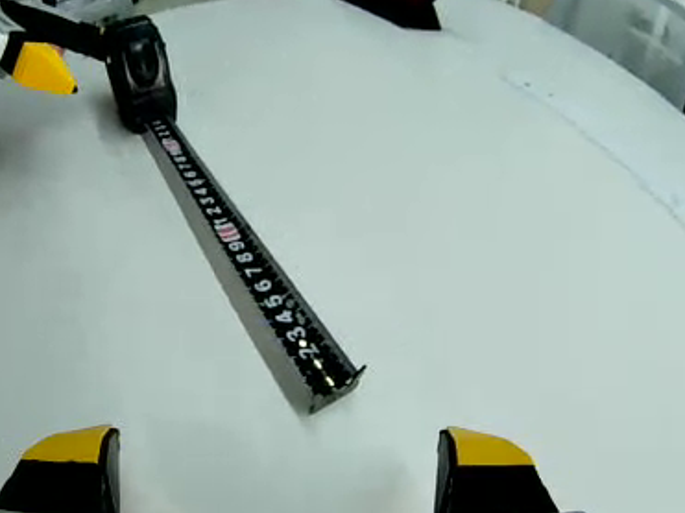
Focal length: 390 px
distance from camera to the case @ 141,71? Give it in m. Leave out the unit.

0.234

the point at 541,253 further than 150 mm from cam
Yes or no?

Yes

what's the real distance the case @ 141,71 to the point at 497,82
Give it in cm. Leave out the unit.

36.5

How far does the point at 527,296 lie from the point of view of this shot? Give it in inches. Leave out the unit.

8.3

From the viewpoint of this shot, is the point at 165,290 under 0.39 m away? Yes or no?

Yes

